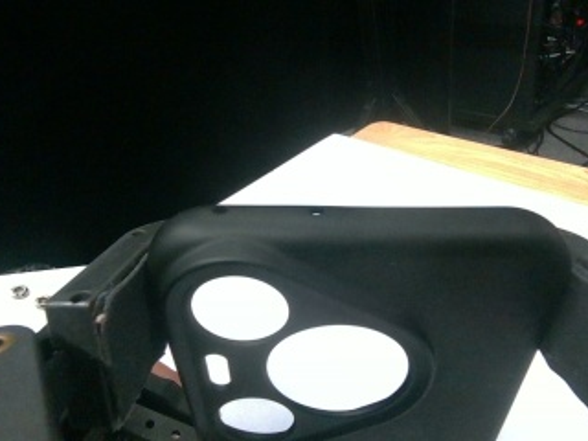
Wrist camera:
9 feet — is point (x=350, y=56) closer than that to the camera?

yes

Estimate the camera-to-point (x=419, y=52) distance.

4.6 feet

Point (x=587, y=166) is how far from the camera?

4.5 feet

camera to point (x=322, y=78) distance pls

4.7 feet

